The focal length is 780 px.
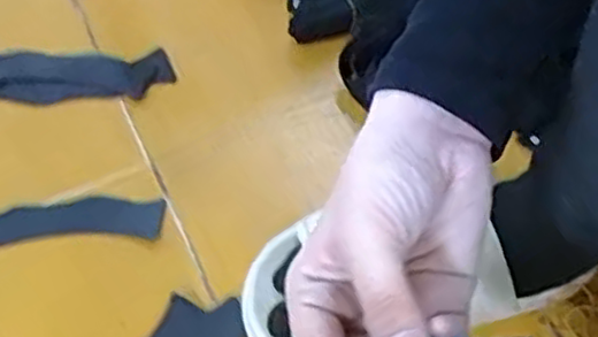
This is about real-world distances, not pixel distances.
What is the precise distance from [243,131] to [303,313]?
1.074 ft

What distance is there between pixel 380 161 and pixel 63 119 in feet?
1.232

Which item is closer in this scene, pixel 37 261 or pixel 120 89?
pixel 37 261

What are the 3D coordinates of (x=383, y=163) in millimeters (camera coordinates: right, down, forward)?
(33, -2, 297)

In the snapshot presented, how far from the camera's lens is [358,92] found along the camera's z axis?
61.5 centimetres

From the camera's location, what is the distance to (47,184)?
57.8cm

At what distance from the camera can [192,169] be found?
22.96 inches

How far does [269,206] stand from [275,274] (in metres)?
0.081

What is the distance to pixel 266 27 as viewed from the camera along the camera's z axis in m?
0.655

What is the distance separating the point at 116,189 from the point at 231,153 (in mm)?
87

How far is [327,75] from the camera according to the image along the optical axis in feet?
2.058

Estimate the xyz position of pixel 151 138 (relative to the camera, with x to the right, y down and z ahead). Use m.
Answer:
(-0.110, -0.022, 0.598)

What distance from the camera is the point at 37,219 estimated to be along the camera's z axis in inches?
22.21

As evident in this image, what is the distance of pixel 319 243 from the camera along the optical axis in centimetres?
30.2

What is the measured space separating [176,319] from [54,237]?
0.353 ft

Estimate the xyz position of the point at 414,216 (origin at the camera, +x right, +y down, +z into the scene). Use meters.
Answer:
(0.044, 0.018, 0.291)

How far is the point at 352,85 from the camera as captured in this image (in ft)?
2.014

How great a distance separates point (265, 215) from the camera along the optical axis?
56.9 cm

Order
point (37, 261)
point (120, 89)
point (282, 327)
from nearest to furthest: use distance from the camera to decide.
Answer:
1. point (282, 327)
2. point (37, 261)
3. point (120, 89)

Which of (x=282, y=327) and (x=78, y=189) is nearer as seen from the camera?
(x=282, y=327)

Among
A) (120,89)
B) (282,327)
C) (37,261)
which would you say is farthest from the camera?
(120,89)

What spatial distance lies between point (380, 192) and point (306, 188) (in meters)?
0.292
